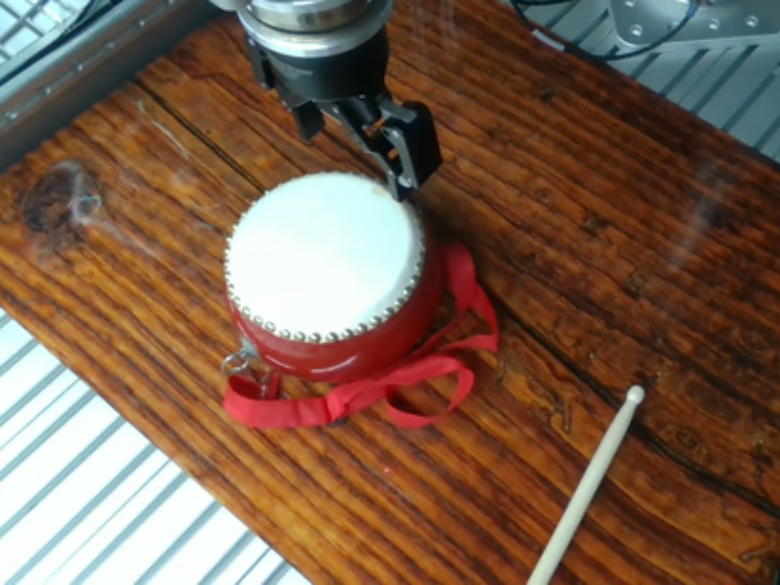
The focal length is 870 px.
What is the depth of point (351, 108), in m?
0.562
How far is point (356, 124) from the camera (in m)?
0.568
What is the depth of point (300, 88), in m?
0.526
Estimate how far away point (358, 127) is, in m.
0.569
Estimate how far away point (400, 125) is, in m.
0.539
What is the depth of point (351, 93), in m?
0.534
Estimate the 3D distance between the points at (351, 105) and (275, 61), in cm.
5.8
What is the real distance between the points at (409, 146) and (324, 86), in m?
0.065
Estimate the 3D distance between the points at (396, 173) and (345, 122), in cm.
4.9
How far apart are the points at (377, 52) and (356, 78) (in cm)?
2.1
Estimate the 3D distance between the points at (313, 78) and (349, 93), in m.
0.026
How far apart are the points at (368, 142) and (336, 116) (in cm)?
2.7
